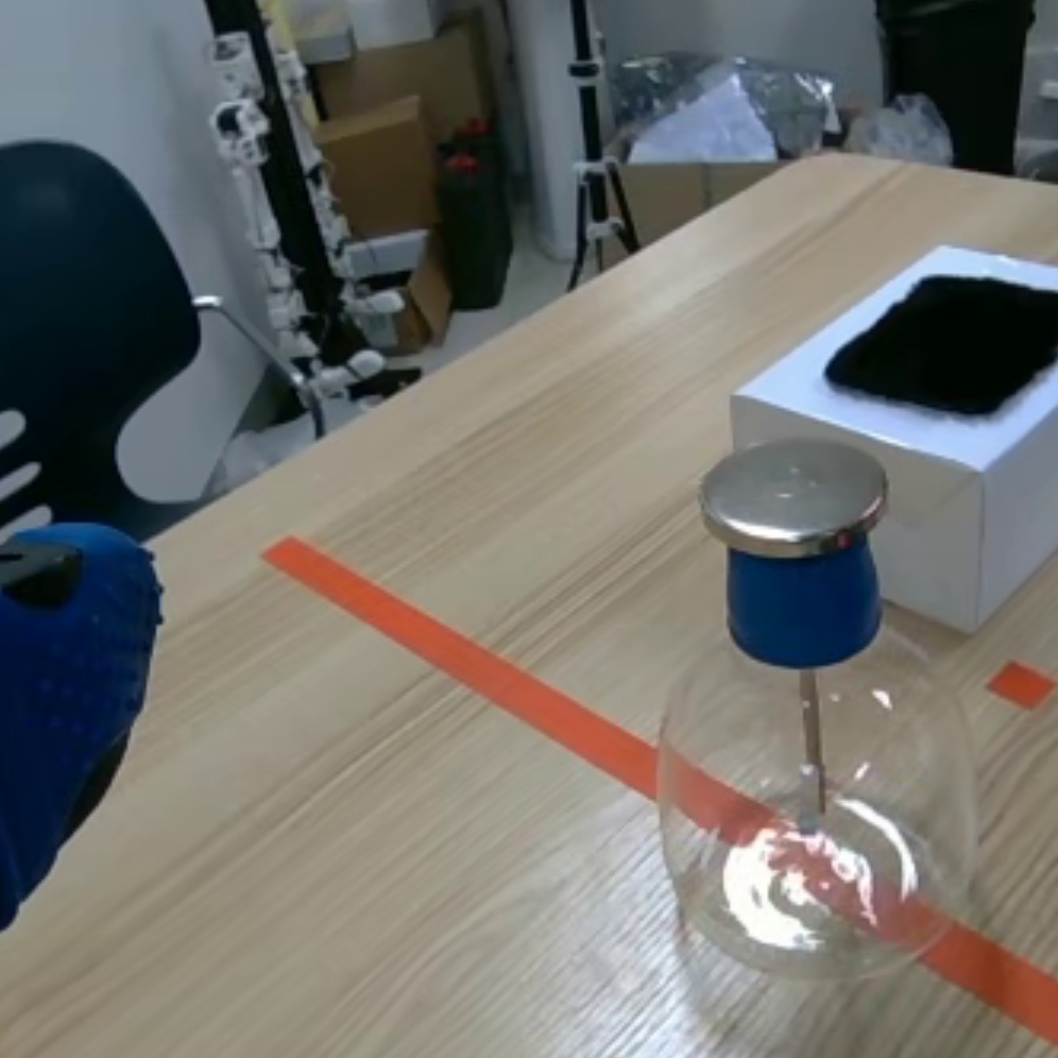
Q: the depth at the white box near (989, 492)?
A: The distance from the camera to the white box near (989, 492) is 45.3 centimetres.
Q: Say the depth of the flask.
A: The camera's distance to the flask comes out to 33.9 centimetres.
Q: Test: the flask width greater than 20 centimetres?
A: Nope
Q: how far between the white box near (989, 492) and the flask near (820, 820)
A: The straight-line distance between the white box near (989, 492) and the flask near (820, 820) is 17.4 centimetres.
